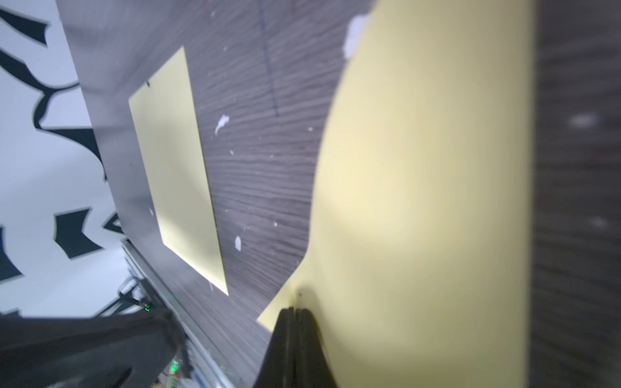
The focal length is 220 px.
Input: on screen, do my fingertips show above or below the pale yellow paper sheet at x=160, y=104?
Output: below
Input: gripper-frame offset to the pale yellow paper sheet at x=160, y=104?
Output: left 10.3 cm, then up 7.3 cm, then forward 10.4 cm
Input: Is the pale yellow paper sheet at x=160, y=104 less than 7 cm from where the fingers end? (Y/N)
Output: N
